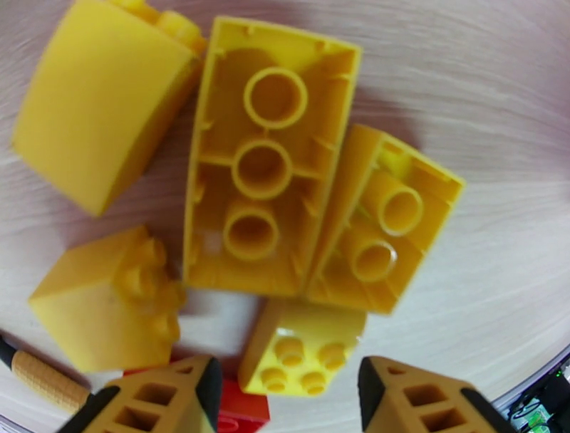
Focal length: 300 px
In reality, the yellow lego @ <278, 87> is 1.2 in wide.
